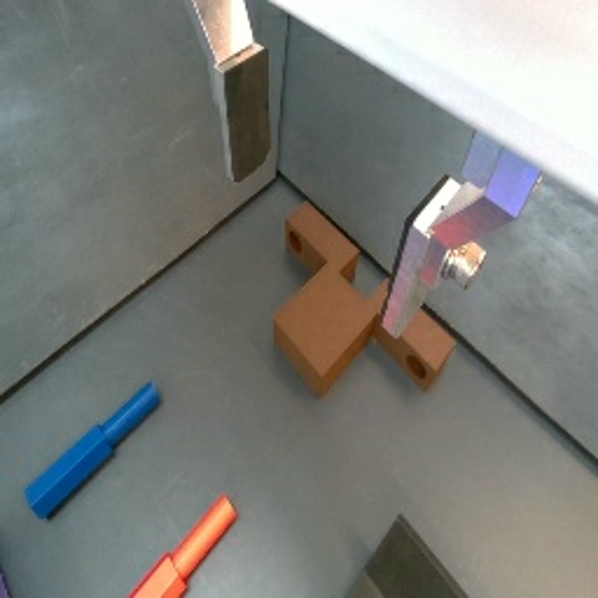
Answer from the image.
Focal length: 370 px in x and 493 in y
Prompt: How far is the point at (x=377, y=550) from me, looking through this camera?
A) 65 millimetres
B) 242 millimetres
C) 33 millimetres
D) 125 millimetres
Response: B

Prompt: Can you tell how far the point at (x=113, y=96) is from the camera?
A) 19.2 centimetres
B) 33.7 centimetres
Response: B

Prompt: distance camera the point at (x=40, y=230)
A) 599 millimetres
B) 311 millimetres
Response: B

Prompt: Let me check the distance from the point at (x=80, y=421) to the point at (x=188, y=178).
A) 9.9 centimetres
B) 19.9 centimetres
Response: B

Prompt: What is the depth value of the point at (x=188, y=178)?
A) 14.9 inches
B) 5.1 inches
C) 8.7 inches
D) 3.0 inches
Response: A

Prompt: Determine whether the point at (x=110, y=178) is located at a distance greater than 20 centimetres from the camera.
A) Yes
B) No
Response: A

